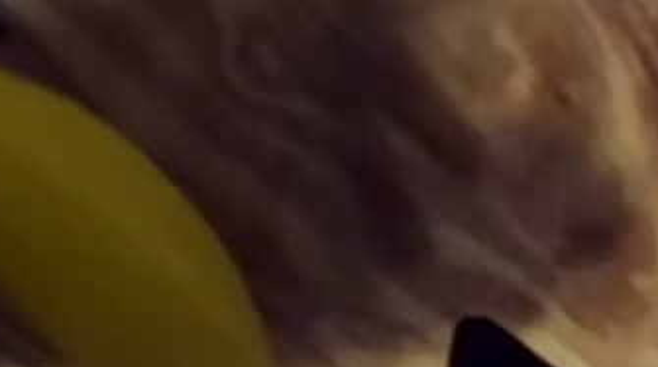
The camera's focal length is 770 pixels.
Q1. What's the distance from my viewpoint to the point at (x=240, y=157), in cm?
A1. It's roughly 12.7 centimeters from the lens.

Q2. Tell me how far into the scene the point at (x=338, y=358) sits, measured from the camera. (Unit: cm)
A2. I'd say 15.3 centimeters.

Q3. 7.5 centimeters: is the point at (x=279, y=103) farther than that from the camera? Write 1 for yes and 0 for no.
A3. 1

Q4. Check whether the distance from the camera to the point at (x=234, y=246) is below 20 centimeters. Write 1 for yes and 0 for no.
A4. 1

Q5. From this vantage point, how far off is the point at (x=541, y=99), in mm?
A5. Estimated at 137 millimeters.

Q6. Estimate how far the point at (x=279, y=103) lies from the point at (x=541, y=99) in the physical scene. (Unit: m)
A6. I get 0.049 meters.

